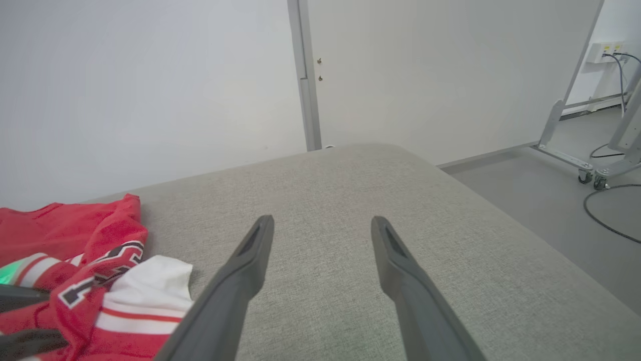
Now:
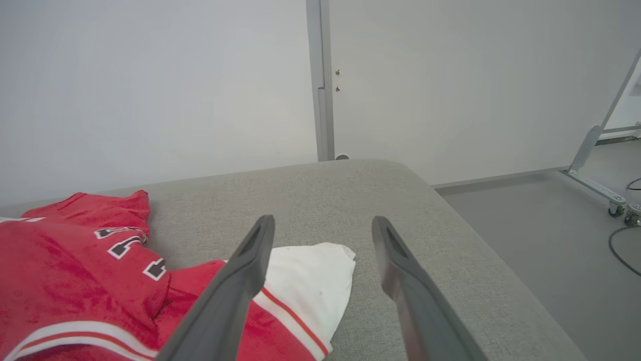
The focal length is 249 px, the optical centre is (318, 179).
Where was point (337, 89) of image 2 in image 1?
[320, 78]
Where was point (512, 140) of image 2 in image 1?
[486, 120]
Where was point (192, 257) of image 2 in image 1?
[205, 253]
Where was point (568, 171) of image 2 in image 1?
[537, 146]
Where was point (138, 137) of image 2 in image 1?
[112, 141]
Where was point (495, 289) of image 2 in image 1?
[523, 244]
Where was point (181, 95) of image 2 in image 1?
[158, 92]
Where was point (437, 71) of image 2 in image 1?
[416, 56]
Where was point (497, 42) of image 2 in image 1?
[467, 26]
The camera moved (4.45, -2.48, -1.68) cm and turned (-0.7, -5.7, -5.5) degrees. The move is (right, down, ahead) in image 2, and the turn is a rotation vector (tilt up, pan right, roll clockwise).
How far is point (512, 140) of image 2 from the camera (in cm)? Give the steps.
Match in image 1: (486, 120)
Lens distortion: small
With the camera's turn undone = (486, 120) rotated by (0.7, 5.7, 5.5) degrees = (531, 131)
Disparity in x = 531 − 512 = 19 px
Pixels from centre = 531 − 318 = 213 px
Depth = (focal length × move right − pixels from centre × move ahead) ÷ disparity = (249 × 4.45 − 213 × (-1.68)) ÷ 19 = (1108.05 − (-357.84)) ÷ 19 = 1465.89 ÷ 19 = 77.2 cm
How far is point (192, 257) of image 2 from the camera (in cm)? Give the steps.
Match in image 1: (205, 253)
Lens distortion: small
With the camera's turn undone = (205, 253) rotated by (0.7, 5.7, 5.5) degrees = (228, 237)
Disparity in x = 228 − 192 = 36 px
Pixels from centre = 228 − 318 = -90 px
Depth = (focal length × move right − pixels from centre × move ahead) ÷ disparity = (249 × 4.45 − (-90) × (-1.68)) ÷ 36 = (1108.05 − 151.2) ÷ 36 = 956.85 ÷ 36 = 26.6 cm
